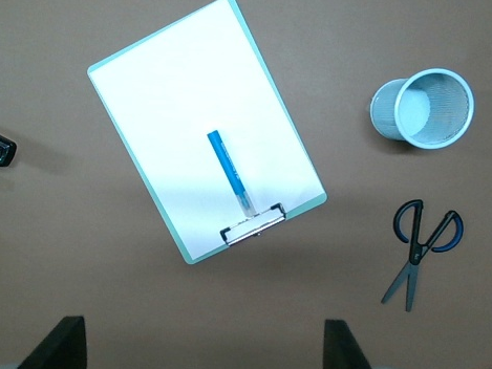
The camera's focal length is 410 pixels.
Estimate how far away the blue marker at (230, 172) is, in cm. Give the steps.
Physical size ≈ 13.0 cm
Edges: (211, 132), (252, 216)
Size in pixels = √((252 − 211)² + (216 − 132)²) = 93 px
Depth = focal length × physical size ÷ size in pixels = 410 × 13.0 ÷ 93 = 57.3 cm
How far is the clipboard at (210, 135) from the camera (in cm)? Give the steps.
Physical size ≈ 30.7 cm
Edges: (158, 31), (259, 233)
Size in pixels = √((259 − 158)² + (233 − 31)²) = 226 px
Depth = focal length × physical size ÷ size in pixels = 410 × 30.7 ÷ 226 = 55.7 cm
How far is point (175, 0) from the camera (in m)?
0.539
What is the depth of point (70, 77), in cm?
55.6
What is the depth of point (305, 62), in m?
0.545
